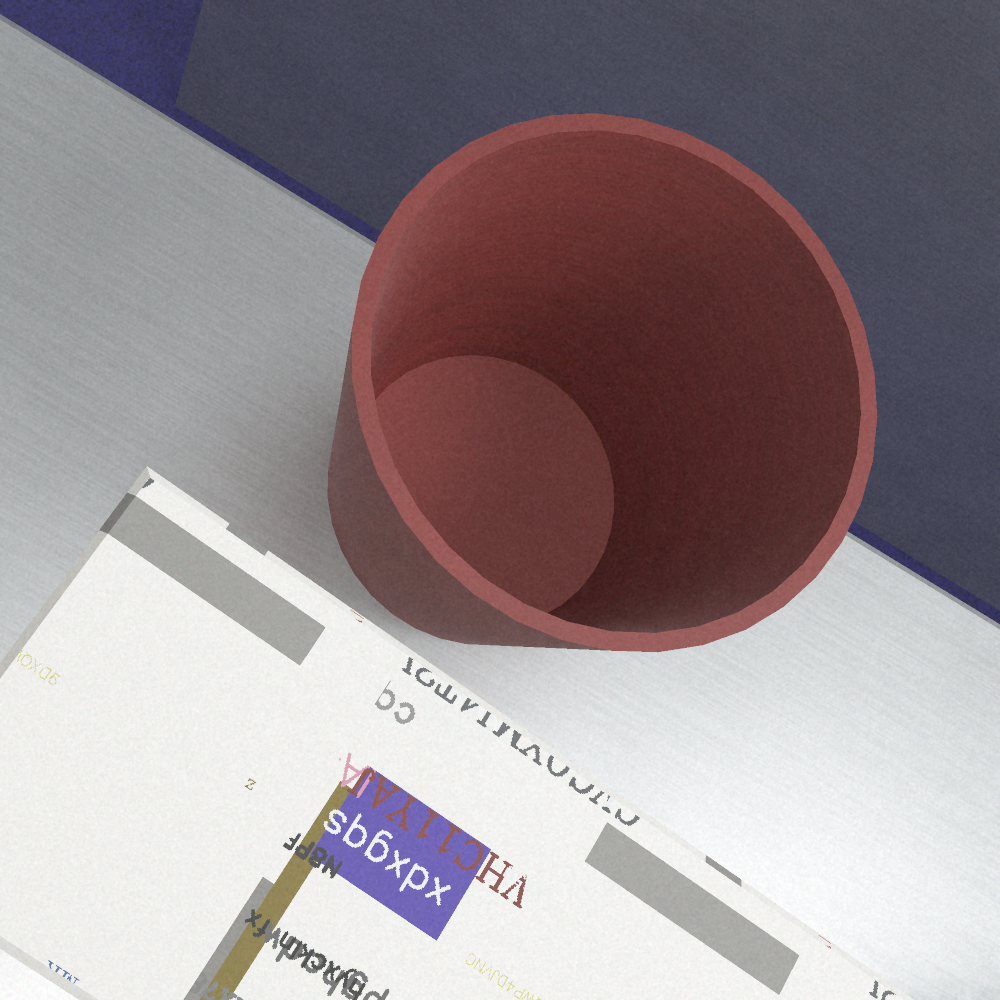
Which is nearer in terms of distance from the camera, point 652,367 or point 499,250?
point 499,250

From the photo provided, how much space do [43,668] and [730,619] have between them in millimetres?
150

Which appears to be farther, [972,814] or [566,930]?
[972,814]

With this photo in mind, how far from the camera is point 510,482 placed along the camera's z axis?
1.151 ft

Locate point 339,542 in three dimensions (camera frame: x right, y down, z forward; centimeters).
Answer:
(-3.2, 0.8, 34.0)

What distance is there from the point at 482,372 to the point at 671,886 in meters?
0.213

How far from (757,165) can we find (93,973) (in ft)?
2.368

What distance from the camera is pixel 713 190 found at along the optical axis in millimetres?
293

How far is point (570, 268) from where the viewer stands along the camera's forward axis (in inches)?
12.72

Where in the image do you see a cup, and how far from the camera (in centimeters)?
(598,395), 35.2 centimeters

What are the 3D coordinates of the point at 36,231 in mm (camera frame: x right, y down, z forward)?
(-91, -52, 338)

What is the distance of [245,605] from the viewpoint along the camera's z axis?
146mm

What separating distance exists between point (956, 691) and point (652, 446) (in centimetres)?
9.2

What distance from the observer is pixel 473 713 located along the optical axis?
14.9 cm

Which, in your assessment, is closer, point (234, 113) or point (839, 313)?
point (839, 313)

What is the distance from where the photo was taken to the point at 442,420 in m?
0.350

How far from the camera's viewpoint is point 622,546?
34.7cm

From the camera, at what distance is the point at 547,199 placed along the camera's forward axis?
30.1 cm
